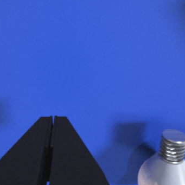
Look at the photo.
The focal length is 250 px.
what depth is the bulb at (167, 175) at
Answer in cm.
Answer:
13.7 centimeters.
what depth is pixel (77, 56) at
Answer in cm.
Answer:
13.2 centimeters.
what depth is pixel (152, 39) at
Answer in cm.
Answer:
13.2 centimeters.
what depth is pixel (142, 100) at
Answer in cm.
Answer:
14.6 centimeters.
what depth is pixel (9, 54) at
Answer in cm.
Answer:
12.8 centimeters.
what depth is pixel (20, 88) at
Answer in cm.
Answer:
13.6 centimeters.
